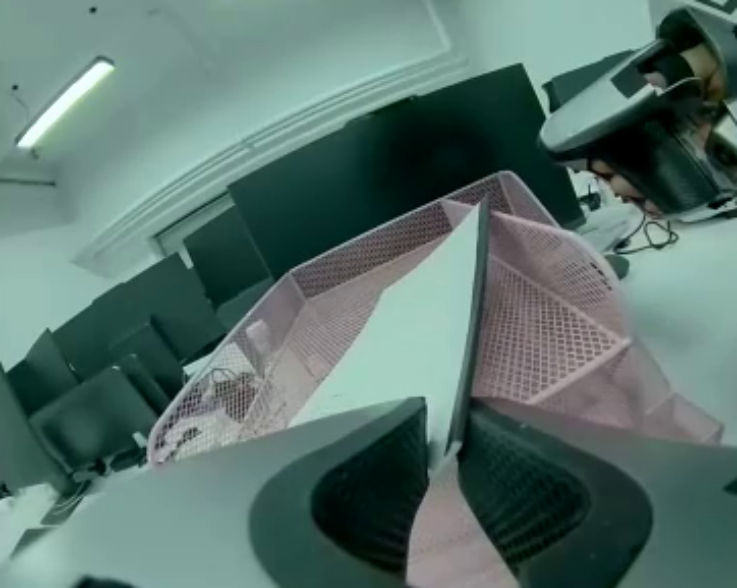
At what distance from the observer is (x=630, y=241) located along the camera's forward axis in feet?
1.639

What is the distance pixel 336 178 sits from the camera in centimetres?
44.2

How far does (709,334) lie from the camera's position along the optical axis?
25.0 centimetres

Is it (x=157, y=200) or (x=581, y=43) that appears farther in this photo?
(x=157, y=200)

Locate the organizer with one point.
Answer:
(569, 322)

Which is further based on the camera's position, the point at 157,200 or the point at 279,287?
the point at 157,200

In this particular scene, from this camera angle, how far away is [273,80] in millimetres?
2662

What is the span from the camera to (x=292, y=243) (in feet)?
1.542

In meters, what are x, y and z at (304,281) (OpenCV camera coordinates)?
(-0.087, -0.016, 0.425)

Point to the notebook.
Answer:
[404,322]

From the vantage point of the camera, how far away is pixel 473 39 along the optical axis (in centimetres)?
239.3

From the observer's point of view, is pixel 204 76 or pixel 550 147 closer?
pixel 550 147

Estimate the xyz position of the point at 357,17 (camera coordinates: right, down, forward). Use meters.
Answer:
(-0.252, -2.766, 2.416)

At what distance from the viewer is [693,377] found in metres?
0.235

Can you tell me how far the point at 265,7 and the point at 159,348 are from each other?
326.6cm

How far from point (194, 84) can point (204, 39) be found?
0.466m

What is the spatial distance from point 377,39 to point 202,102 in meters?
1.909

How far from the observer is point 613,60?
1.955 feet

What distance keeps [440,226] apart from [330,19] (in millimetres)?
3366
